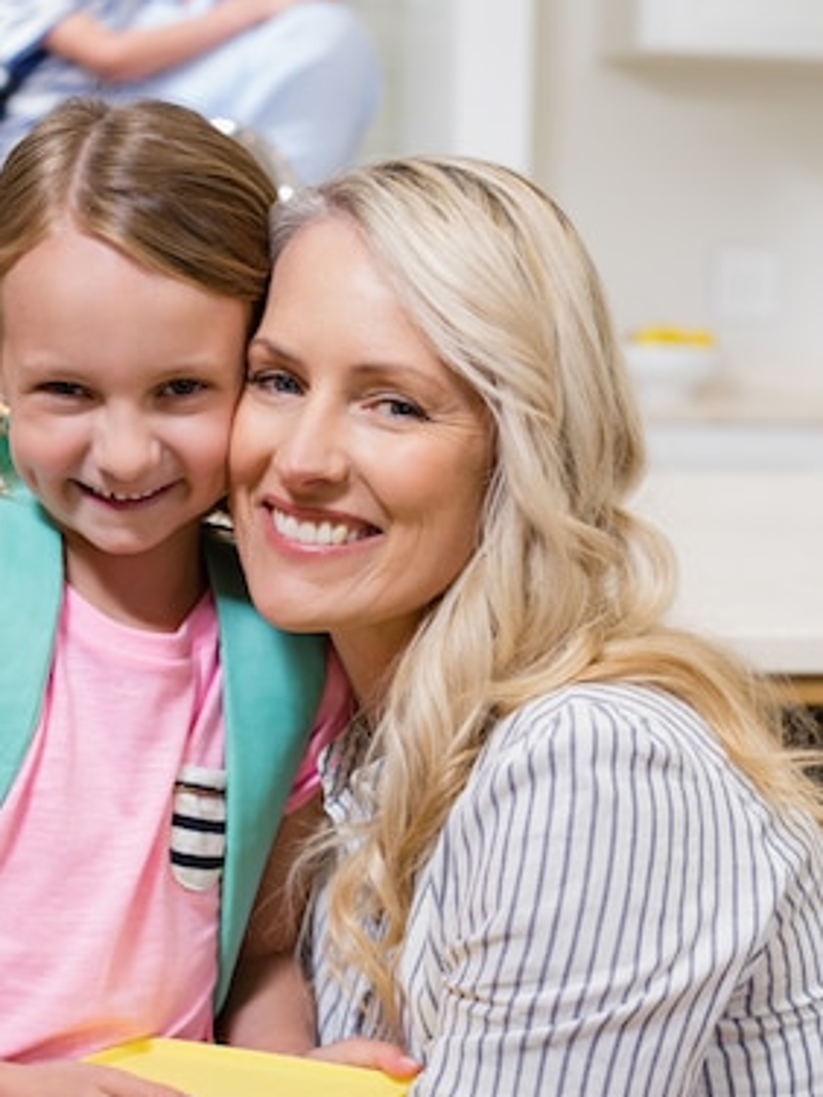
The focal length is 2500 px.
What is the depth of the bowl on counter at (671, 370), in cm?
475.0
